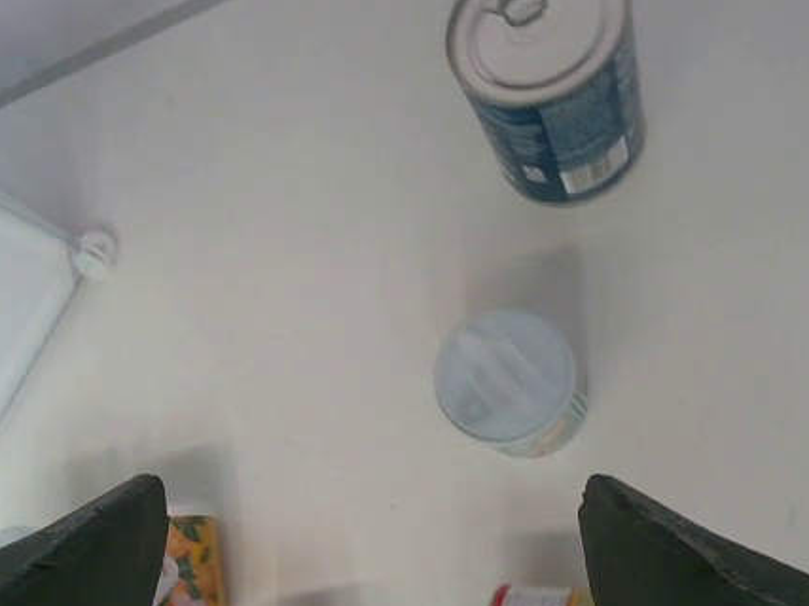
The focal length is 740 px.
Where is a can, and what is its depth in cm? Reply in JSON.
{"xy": [540, 46], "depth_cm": 34.1}
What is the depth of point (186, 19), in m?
0.585
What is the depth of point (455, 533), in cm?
41.9
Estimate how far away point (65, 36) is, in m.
0.626
